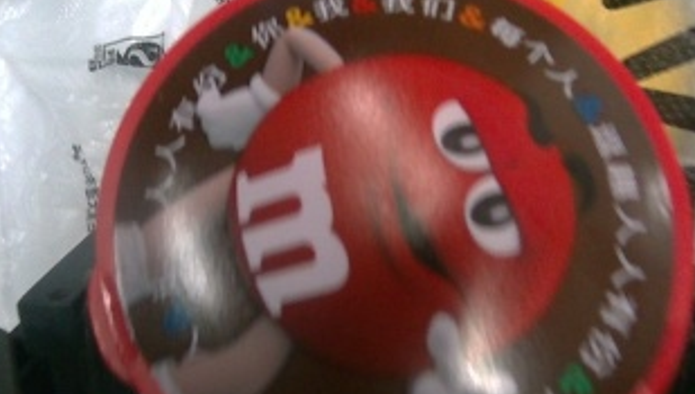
Give me the range from the camera to the spot at pixel (432, 165). I need it in centimeters. No need to be exact. Return JSON. -> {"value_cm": 5}
Next: depth of the spot at pixel (104, 109) minus depth of the red lid at (399, 237). I need it in centimeters. No need to be exact. Return JSON. -> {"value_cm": 8}
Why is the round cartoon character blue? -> It's red, not blue.
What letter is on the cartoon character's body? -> A white "m".
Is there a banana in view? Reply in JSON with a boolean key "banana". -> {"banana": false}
